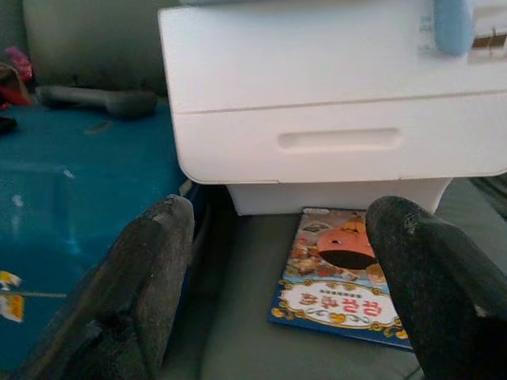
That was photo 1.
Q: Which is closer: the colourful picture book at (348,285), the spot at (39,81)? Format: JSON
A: {"value": "colourful picture book at (348,285)"}
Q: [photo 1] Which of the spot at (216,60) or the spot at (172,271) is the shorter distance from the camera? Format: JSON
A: {"value": "spot at (172,271)"}
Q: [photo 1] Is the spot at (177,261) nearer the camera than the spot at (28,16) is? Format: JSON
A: {"value": true}
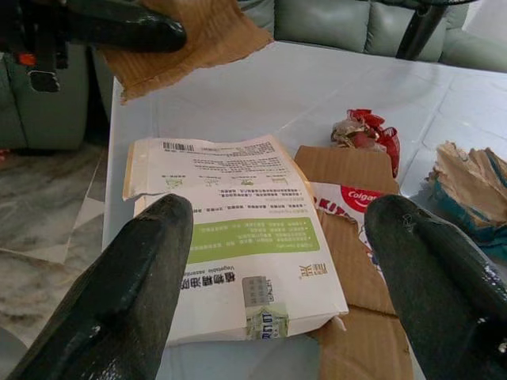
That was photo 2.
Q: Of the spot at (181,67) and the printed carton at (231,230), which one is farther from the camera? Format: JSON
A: {"value": "spot at (181,67)"}
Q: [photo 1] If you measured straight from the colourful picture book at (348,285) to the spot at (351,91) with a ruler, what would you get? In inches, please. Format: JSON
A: {"value_in": 8.0}
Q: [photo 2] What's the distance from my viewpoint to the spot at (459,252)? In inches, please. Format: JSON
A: {"value_in": 2.6}
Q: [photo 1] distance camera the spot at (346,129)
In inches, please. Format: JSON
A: {"value_in": 13.3}
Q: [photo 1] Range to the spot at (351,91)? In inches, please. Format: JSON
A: {"value_in": 12.7}
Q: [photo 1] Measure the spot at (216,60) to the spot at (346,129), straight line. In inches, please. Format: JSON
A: {"value_in": 6.1}
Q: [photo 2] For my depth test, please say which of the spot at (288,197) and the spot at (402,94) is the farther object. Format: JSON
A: {"value": "spot at (402,94)"}
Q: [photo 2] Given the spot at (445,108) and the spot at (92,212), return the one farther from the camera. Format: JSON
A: {"value": "spot at (92,212)"}
